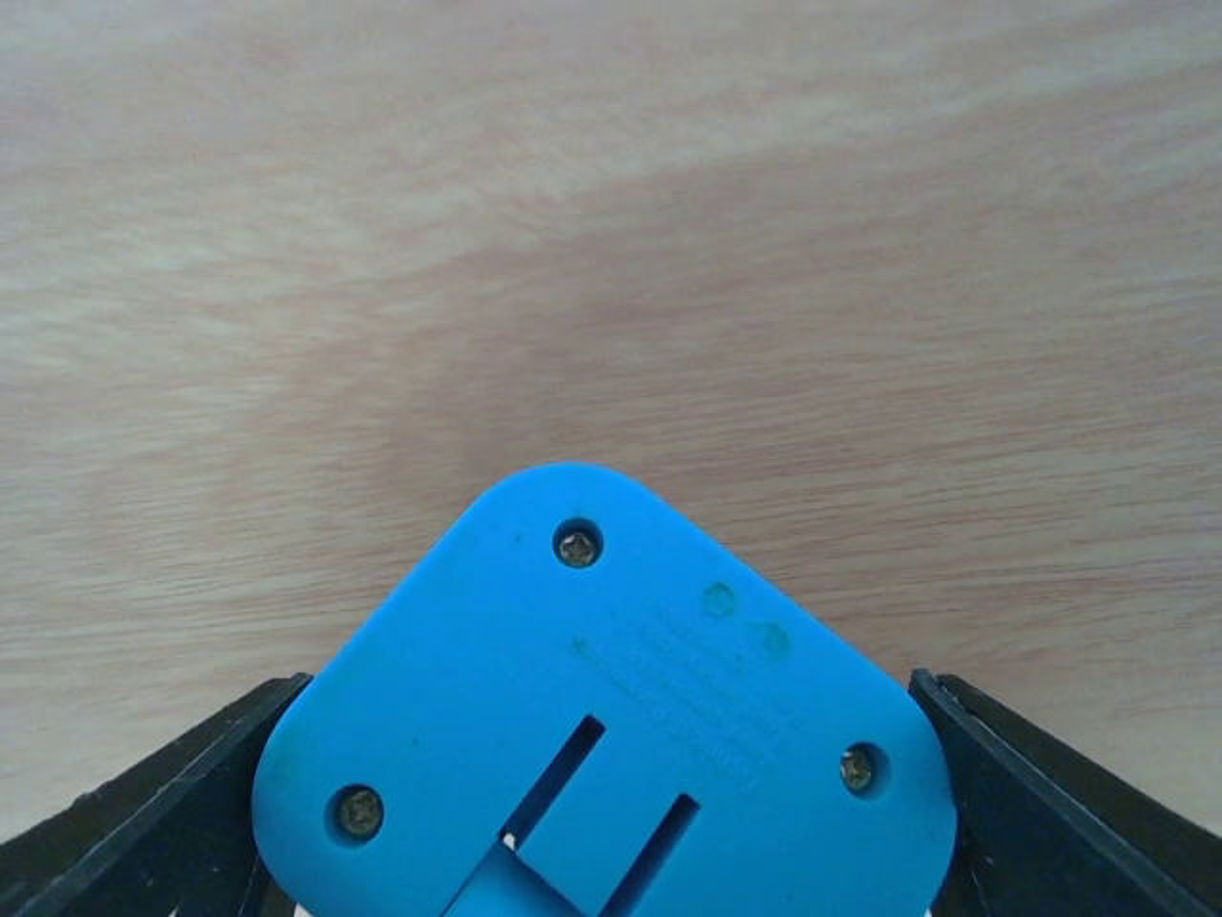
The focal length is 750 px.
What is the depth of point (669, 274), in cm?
13.1
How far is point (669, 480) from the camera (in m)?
0.128
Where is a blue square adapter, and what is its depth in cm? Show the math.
Pixel: (583, 721)
Endpoints: (304, 690), (904, 690)
Size in pixels = 904 - 304 = 600 px
Physical size ≈ 6.4 cm
Distance from the camera = focal length * physical size / size in pixels = 750 * 6.4 / 600 = 8.0 cm
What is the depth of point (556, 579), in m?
0.082
